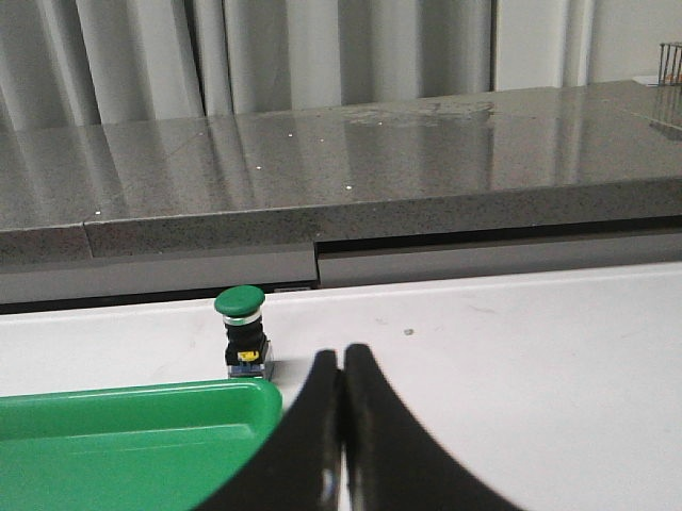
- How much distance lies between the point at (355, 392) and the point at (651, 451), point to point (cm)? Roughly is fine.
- About 33 centimeters apart.
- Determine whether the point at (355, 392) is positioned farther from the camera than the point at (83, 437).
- no
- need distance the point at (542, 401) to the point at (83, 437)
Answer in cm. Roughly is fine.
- They're about 33 centimeters apart.
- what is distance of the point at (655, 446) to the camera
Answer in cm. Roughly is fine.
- 34 centimeters from the camera.
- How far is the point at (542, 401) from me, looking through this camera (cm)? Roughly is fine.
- 38 centimeters from the camera.
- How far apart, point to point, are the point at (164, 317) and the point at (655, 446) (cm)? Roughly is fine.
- Estimated: 43 centimeters.
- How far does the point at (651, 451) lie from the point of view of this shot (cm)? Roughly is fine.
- Approximately 33 centimeters.
